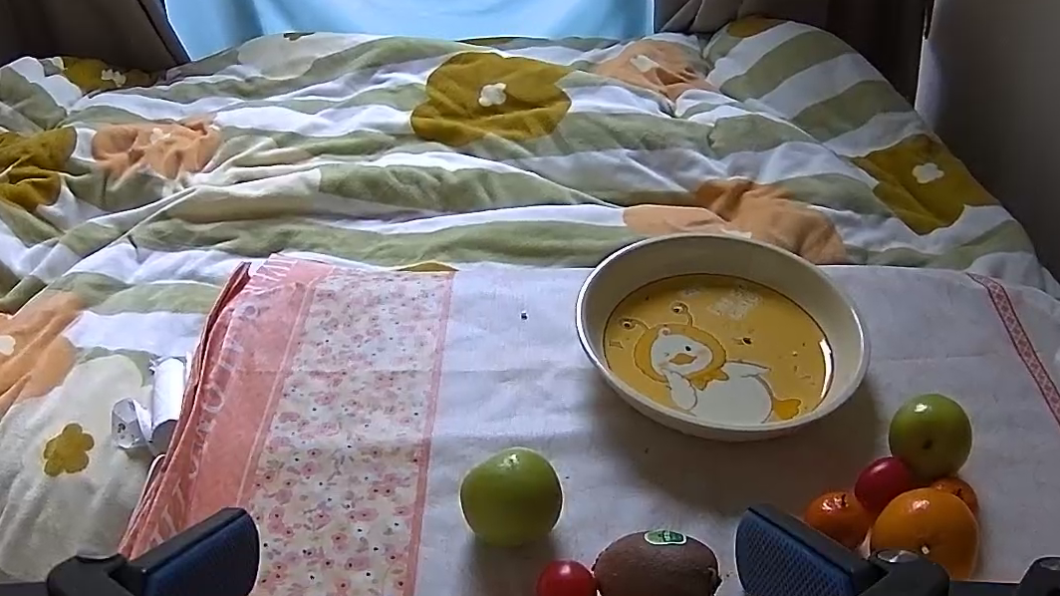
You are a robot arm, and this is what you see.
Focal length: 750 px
Q: Treating the picture as a map oriented with south at the top, which is further south: the cherry tomato near column 566, row 591 or the green apple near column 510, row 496?
A: The green apple
Q: Scanning this photo from bottom to top, which do you reach first, the cherry tomato near column 566, row 591 or the green apple?
A: The cherry tomato
